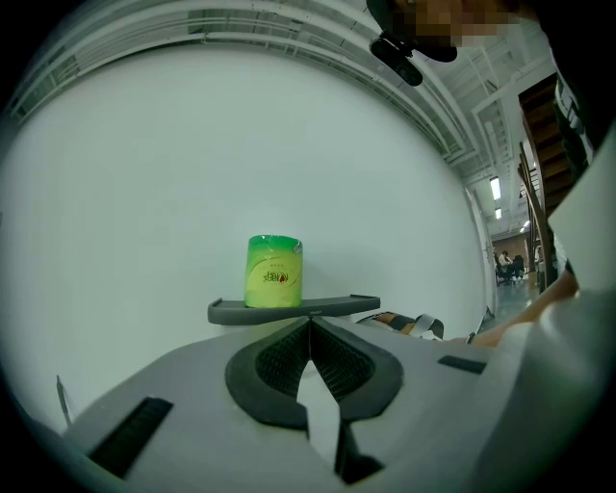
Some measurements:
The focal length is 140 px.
(1) What's the z-distance of the surface at (368, 186) from the camera?
A. 76.1 centimeters
B. 44.3 centimeters
Solution: B. 44.3 centimeters
(2) For the log: distance between the surface at (351, 248) and the surface at (382, 123)?
A. 128.7 centimeters
B. 87.7 centimeters
Solution: B. 87.7 centimeters
(3) what depth is the surface at (265, 309) at
A. 76.4 centimeters
B. 160.6 centimeters
C. 17.3 centimeters
D. 36.3 centimeters
Solution: C. 17.3 centimeters
